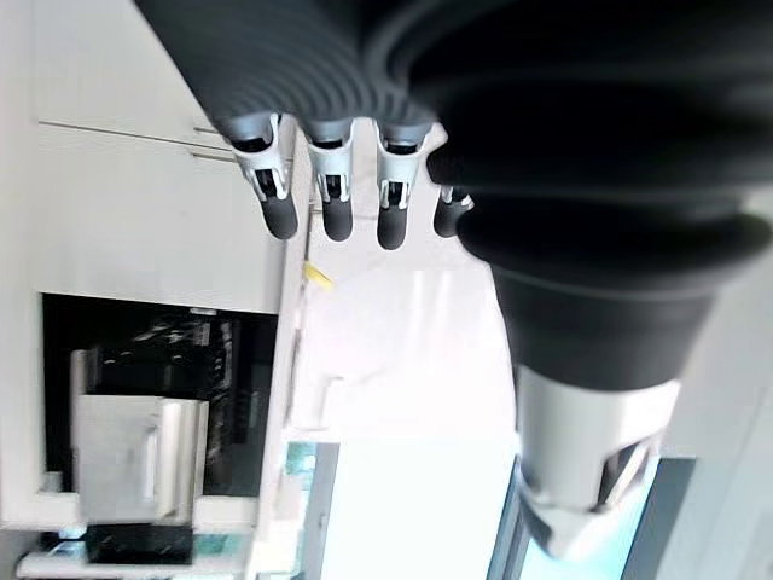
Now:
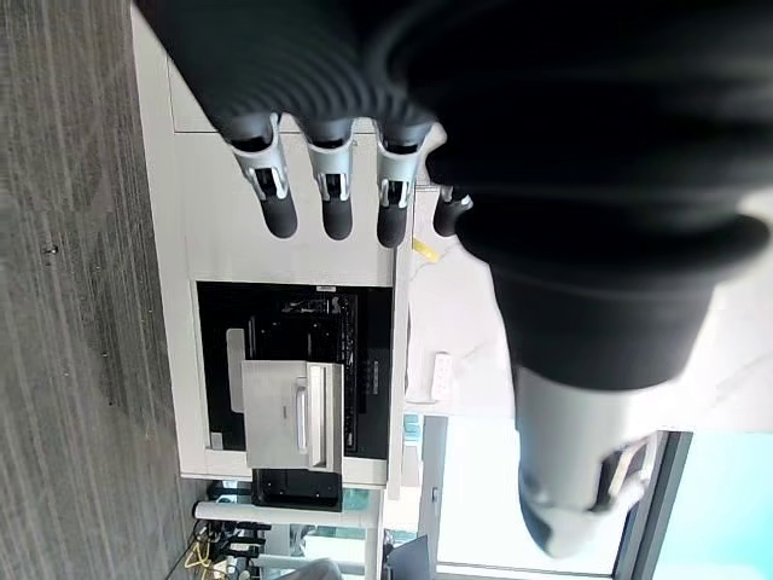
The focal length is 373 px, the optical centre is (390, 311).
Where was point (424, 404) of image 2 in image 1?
[313, 430]
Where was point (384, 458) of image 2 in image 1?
[256, 495]
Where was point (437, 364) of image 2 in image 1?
[331, 390]
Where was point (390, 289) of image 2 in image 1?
[275, 316]
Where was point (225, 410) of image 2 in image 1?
[65, 444]
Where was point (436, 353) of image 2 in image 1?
[331, 379]
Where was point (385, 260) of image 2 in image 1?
[273, 285]
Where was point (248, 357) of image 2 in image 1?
[88, 390]
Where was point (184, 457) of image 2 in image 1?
[8, 502]
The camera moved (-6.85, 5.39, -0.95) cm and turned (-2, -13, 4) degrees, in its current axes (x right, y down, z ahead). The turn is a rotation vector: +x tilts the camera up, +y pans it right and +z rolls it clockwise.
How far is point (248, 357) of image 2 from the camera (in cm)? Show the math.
In image 1: (88, 390)
Lens distortion: small
Corrected for the turn = (88, 390) rotated by (2, 13, -4) degrees = (214, 382)
Shift in x = 214 - 248 = -34 px
Pixels from centre = 214 - 390 = -176 px
Depth = (focal length · move right - pixels from centre · move ahead) / shift = (373 · (-6.85) - (-176) · (-0.95)) / (-34) = (-2555.05 - 167.2) / (-34) = -2722.25 / (-34) = 80.1 cm
